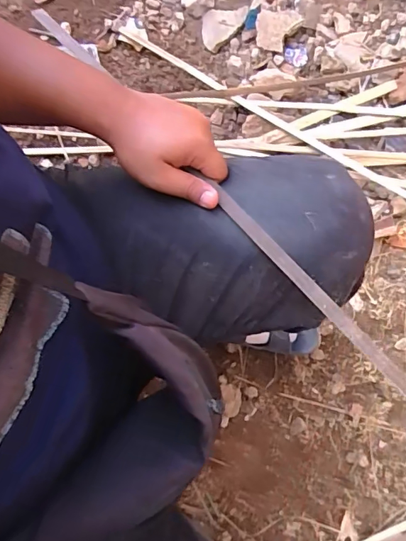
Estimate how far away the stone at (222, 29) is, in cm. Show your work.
Opposite edges: (246, 6), (204, 47)
Physical span ≈ 12.5 cm
Span in the image = √((246 - 204)² + (47 - 6)²) = 59 px
Focal length ≈ 480 px
Depth = focal length × physical span / span in the image = 480 × 12.5 / 59 = 101.7 cm
